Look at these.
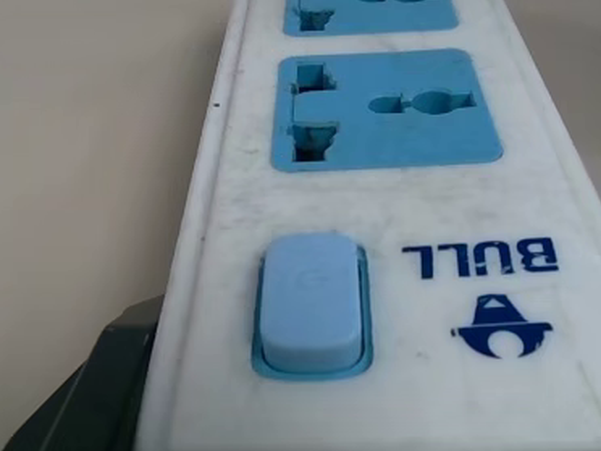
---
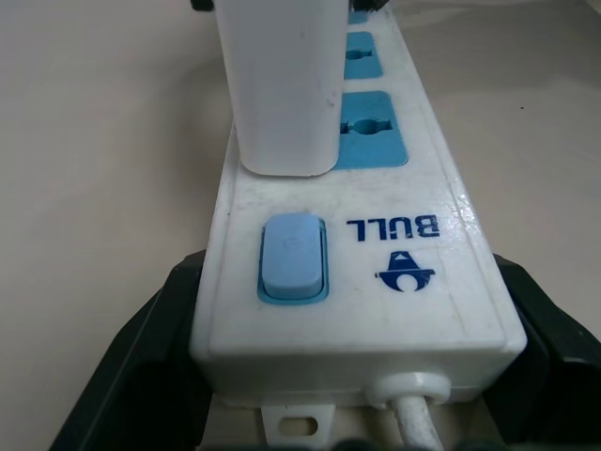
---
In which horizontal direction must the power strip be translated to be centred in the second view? left
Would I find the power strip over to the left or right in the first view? right
